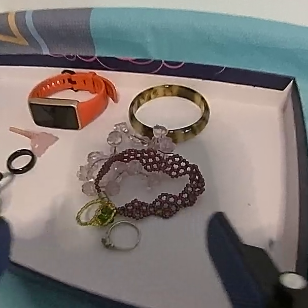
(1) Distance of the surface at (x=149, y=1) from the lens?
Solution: Looking through the camera, the surface at (x=149, y=1) is about 11.8 inches away.
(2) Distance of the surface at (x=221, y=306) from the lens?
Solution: Looking through the camera, the surface at (x=221, y=306) is about 5.5 inches away.
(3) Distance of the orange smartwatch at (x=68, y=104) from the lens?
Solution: Looking through the camera, the orange smartwatch at (x=68, y=104) is about 8.6 inches away.
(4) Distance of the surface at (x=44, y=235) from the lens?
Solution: Looking through the camera, the surface at (x=44, y=235) is about 6.7 inches away.
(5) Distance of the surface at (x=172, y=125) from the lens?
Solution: Looking through the camera, the surface at (x=172, y=125) is about 9.1 inches away.
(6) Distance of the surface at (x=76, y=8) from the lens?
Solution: Looking through the camera, the surface at (x=76, y=8) is about 12.7 inches away.
